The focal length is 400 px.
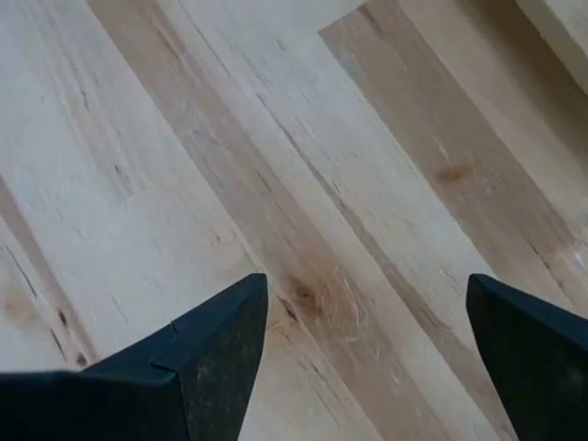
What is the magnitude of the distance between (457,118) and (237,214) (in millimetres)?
118

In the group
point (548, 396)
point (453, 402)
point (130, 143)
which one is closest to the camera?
point (548, 396)

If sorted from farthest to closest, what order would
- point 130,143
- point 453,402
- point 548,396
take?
point 130,143 > point 453,402 > point 548,396

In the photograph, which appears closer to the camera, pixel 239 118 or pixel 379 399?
pixel 379 399

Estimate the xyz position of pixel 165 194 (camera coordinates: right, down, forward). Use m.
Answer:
(-0.060, -0.013, 0.195)

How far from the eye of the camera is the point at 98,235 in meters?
0.194

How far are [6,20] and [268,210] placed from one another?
16.3 cm

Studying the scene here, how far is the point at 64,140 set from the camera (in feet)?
0.660

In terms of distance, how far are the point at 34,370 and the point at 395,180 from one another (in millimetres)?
191

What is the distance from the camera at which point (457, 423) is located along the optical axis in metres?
0.172

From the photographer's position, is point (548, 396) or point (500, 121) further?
point (500, 121)

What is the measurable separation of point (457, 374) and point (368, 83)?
14.6 cm

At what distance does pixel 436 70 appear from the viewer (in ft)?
0.636

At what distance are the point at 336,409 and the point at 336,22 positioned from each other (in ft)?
0.617

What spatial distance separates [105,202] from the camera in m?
0.196

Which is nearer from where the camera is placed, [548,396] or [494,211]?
[548,396]

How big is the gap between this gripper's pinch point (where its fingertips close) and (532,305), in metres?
0.041

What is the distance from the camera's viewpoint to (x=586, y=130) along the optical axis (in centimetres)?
18.5

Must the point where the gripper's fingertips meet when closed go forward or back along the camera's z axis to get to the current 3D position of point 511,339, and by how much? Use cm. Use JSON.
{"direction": "back", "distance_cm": 2.8}

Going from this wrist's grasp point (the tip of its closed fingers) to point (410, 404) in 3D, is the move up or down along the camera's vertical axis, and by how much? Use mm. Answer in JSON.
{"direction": "down", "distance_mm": 65}

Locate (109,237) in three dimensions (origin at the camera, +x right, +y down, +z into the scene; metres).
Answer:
(-0.085, 0.008, 0.194)

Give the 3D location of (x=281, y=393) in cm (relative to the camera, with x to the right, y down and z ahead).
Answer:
(-0.5, 7.8, 17.9)

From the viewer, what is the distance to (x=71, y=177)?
19.9cm

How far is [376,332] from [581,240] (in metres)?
0.109

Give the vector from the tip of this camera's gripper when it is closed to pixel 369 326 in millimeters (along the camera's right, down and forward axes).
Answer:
(14, 30, 73)

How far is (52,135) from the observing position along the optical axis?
20.2 cm

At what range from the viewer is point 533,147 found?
0.186 meters
